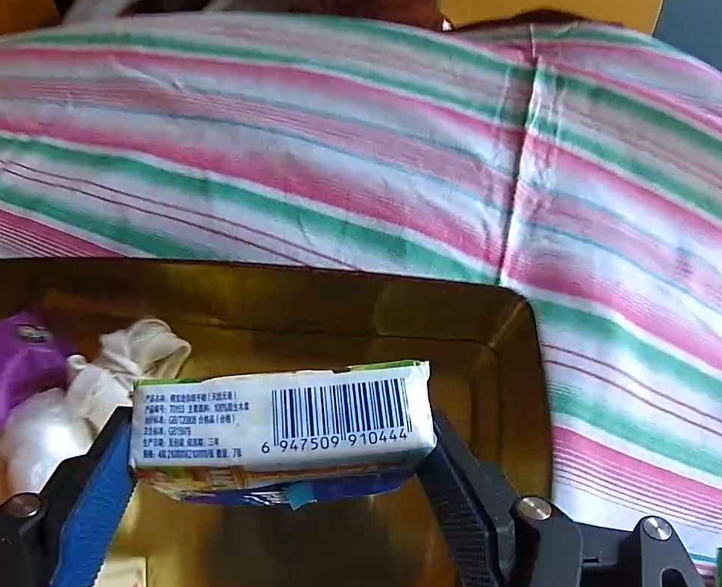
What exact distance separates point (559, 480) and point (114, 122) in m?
0.353

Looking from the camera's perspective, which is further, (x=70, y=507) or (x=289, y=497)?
(x=289, y=497)

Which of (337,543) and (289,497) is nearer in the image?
(289,497)

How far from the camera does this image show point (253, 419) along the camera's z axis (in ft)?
0.340

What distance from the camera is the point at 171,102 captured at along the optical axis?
0.943 ft

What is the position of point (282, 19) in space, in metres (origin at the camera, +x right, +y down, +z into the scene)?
(-0.055, -0.222, 0.321)

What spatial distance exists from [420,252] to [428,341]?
5.0cm

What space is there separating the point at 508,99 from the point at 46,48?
1.444ft

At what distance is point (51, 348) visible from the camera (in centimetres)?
17.0

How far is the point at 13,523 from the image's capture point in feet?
0.183

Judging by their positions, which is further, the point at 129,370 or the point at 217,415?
the point at 129,370

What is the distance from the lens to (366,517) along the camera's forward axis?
177 mm

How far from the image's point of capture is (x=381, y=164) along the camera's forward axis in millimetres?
261

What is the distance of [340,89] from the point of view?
11.45 inches

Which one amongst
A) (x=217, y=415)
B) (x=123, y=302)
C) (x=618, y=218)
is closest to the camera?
(x=217, y=415)

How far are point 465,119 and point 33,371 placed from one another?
0.937ft

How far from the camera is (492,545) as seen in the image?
7.3 centimetres

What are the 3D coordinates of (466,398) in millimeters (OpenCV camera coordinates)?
(48, 47, 200)

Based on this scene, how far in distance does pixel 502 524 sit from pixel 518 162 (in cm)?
24.0

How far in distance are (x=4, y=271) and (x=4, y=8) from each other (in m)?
0.945

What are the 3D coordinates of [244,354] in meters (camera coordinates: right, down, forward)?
(-0.054, 0.029, 0.206)

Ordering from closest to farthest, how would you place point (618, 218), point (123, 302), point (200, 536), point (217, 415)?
point (217, 415), point (200, 536), point (123, 302), point (618, 218)

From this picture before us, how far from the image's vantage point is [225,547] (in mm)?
166
